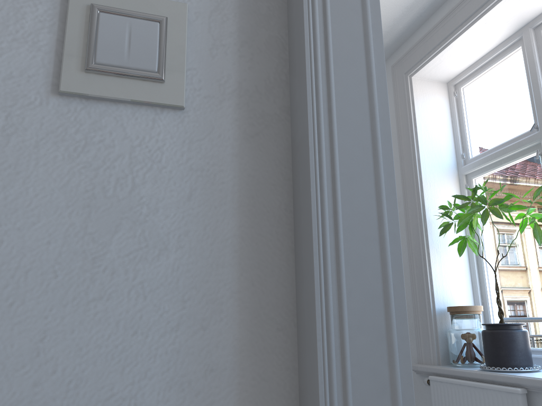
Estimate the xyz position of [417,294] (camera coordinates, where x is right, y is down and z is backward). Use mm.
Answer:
(935, 560, -2989)

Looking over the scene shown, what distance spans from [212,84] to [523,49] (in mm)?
2816

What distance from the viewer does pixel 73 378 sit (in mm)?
409

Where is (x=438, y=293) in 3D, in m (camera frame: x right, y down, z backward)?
(1.03, 0.53, -2.89)

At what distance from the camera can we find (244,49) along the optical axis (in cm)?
54

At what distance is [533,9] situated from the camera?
8.43 feet

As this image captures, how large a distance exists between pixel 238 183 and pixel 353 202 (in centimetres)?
12

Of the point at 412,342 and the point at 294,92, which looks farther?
the point at 412,342

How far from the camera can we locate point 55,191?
1.45ft

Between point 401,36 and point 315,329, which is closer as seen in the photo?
point 315,329

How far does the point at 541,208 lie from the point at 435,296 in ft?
2.55

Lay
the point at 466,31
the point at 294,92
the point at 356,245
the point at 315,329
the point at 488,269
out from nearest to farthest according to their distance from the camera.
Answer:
the point at 315,329 < the point at 356,245 < the point at 294,92 < the point at 466,31 < the point at 488,269

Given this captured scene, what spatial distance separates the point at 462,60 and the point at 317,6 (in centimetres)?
287

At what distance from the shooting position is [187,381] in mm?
437

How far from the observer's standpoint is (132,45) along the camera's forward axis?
49cm

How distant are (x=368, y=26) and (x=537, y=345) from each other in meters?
2.61

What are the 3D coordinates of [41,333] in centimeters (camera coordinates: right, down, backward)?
(-20, 11, -41)

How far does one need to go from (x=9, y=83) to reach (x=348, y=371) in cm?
42

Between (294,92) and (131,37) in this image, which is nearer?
(131,37)

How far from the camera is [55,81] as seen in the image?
0.47 meters

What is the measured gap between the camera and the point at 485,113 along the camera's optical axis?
9.97ft

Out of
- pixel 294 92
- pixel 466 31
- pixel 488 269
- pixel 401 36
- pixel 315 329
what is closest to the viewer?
pixel 315 329

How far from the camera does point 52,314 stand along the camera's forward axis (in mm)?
415
